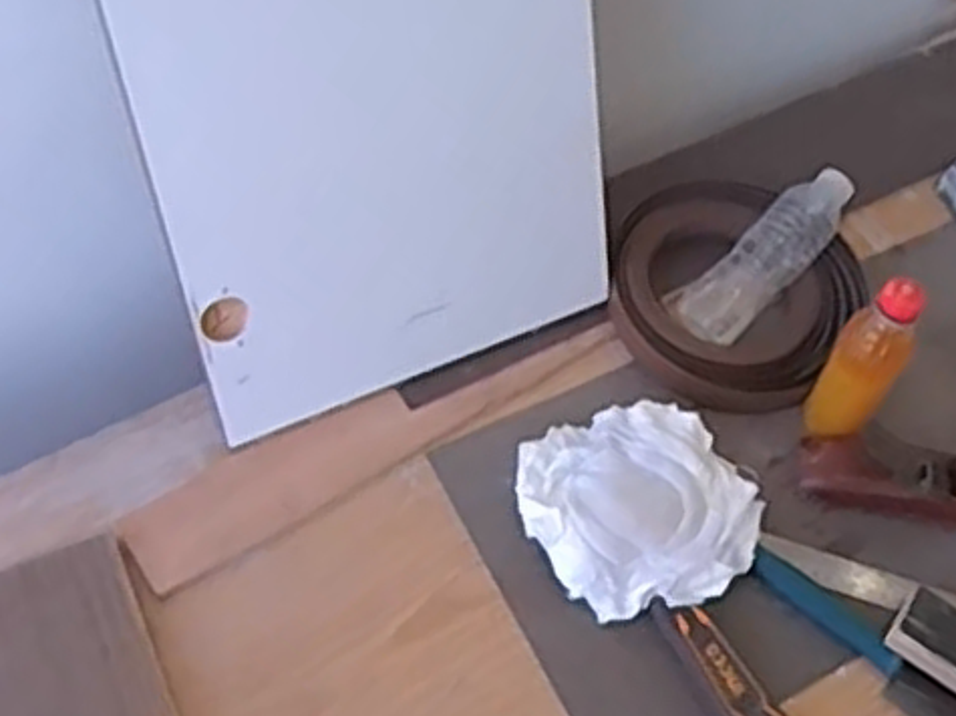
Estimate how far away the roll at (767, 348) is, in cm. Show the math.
Edge pixels: (609, 298), (867, 298)
Real span ≈ 22.1 cm
Span in pixels = 867 − 609 = 258 px
Focal length ≈ 1210 px
Depth = focal length × real span ÷ span in pixels = 1210 × 22.1 ÷ 258 = 103.6 cm
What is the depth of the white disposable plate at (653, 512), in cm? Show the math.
Edge pixels: (516, 508), (763, 508)
Real span ≈ 18.5 cm
Span in pixels = 763 − 516 = 247 px
Depth = focal length × real span ÷ span in pixels = 1210 × 18.5 ÷ 247 = 90.6 cm
